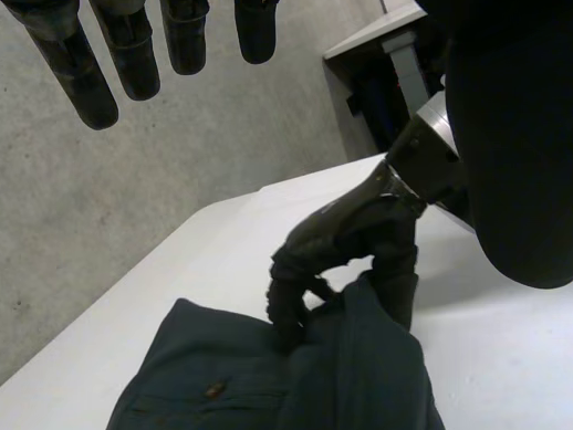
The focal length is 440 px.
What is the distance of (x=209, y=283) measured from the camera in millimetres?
582

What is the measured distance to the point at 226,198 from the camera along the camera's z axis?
3.537ft

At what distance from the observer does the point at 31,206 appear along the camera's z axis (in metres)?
0.675

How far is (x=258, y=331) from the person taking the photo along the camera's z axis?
0.385 metres

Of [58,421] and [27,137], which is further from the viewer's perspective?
[27,137]

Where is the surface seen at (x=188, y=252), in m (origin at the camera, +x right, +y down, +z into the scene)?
(-0.168, 0.065, 0.737)

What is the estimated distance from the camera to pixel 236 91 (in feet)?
3.928

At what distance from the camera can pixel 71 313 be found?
0.696 metres

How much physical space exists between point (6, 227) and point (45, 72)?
0.285m

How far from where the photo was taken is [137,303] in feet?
2.074

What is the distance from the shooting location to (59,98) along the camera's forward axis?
750mm

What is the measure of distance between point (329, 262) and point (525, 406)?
0.463 ft

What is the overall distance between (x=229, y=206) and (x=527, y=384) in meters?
0.694

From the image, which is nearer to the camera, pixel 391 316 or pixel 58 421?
pixel 391 316

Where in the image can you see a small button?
(210, 390)

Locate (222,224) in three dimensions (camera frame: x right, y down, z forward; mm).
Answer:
(-117, 18, 792)

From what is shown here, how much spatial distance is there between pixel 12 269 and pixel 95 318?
144 millimetres

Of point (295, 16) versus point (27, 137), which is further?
point (295, 16)
